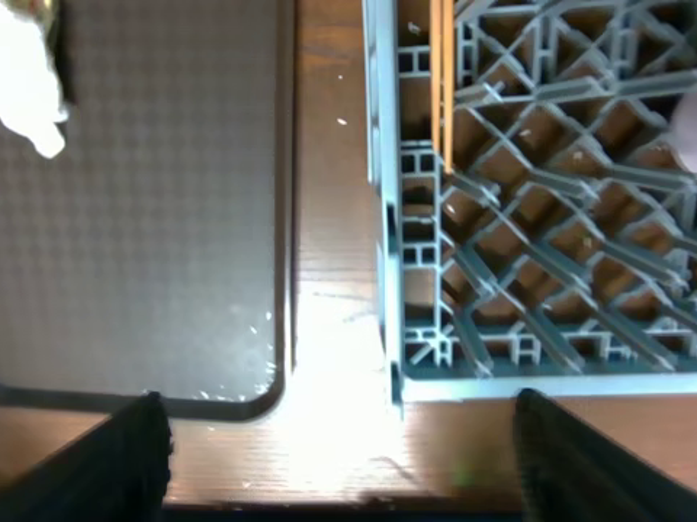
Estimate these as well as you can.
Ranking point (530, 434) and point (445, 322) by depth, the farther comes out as point (445, 322).
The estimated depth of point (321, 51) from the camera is 33 centimetres.
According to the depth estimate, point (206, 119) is 34 centimetres from the camera.
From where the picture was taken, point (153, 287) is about 38 centimetres away.
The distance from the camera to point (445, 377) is 36 centimetres.
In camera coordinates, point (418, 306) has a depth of 38 centimetres.
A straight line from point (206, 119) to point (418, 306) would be 21 centimetres long.
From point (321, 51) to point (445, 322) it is 22 centimetres.
